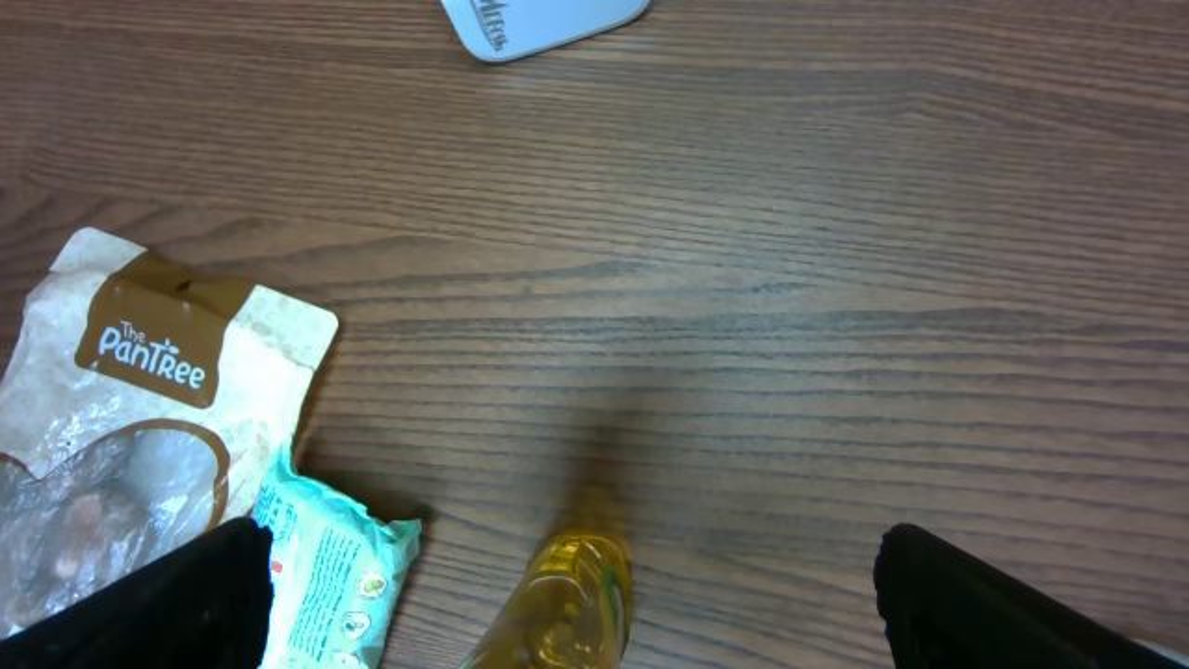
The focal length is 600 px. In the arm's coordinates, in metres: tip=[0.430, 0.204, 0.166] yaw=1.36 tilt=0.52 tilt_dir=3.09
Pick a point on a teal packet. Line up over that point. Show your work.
Teal packet: at (340, 558)
Spot straight below the gripper: (626, 443)
Error right in the image ≈ -0.112 m
Error up in the image ≈ -0.043 m
Image right, in the arm's axes = (cos(yaw), sin(yaw)) = (cos(1.36), sin(1.36)) = (0.209, 0.978)
Image up, in the arm's axes = (-sin(yaw), cos(yaw)) = (-0.978, 0.209)
Move = error right × image right + error up × image up = -0.112 × (0.209, 0.978) + (-0.043) × (-0.978, 0.209) = (0.019, -0.119) m
New position = tip + move = (0.430, 0.204) + (0.019, -0.119) = (0.449, 0.085) m
Length of the move = √(0.019² + (-0.119)²) = 0.121 m
Lined up before the move (within 0.02 m)? 0.121 ≥ 0.02, so no
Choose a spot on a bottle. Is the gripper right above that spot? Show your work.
Bottle: at (560, 629)
Spot straight below the gripper: (626, 443)
Error right in the image ≈ -0.016 m
Error up in the image ≈ -0.045 m
Image right, in the arm's axes = (cos(yaw), sin(yaw)) = (cos(1.36), sin(1.36)) = (0.209, 0.978)
Image up, in the arm's axes = (-sin(yaw), cos(yaw)) = (-0.978, 0.209)
Move = error right × image right + error up × image up = -0.016 × (0.209, 0.978) + (-0.045) × (-0.978, 0.209) = (0.041, -0.025) m
New position = tip + move = (0.430, 0.204) + (0.041, -0.025) = (0.471, 0.179) m
Length of the move = √(0.041² + (-0.025)²) = 0.048 m
Lined up (within 0.02 m)? 0.048 ≥ 0.02, so no
